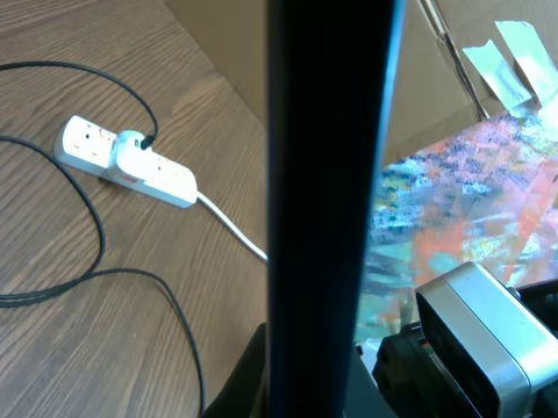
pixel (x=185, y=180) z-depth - 59 centimetres
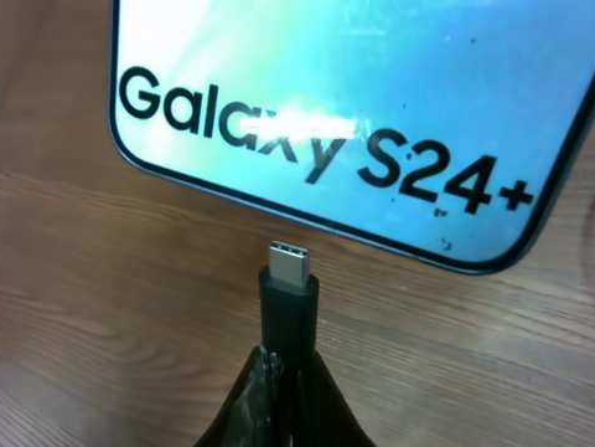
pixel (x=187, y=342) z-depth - 44 centimetres
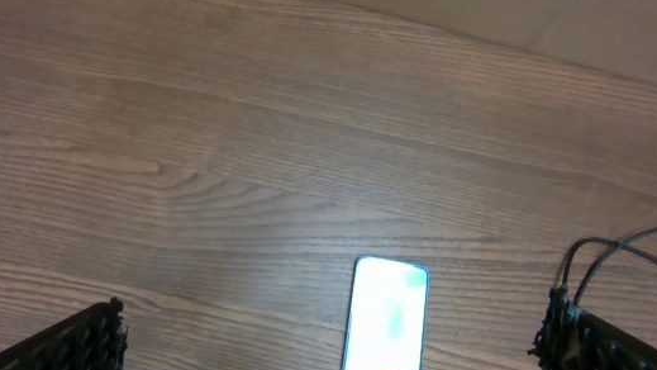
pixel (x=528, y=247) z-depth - 46 centimetres
